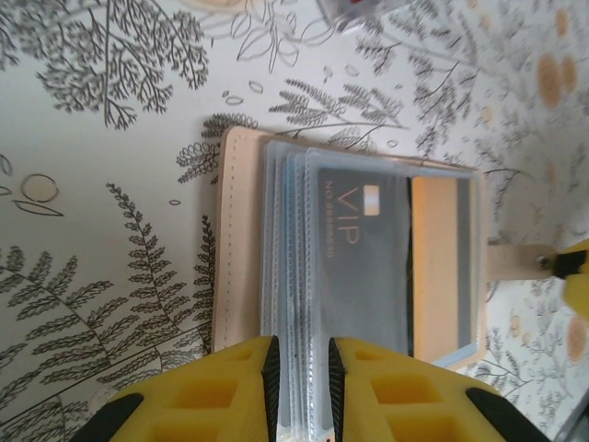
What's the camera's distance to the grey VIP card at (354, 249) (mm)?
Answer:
~127 millimeters
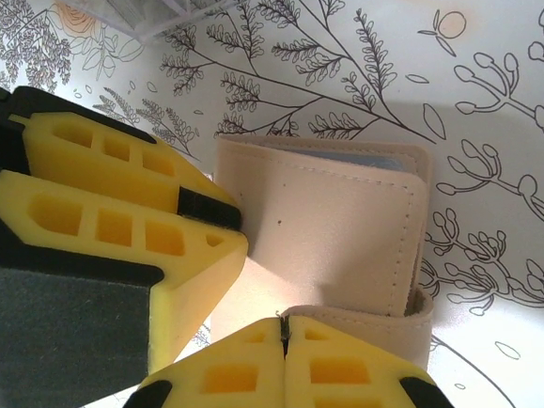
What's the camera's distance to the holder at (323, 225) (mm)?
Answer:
~99 millimeters
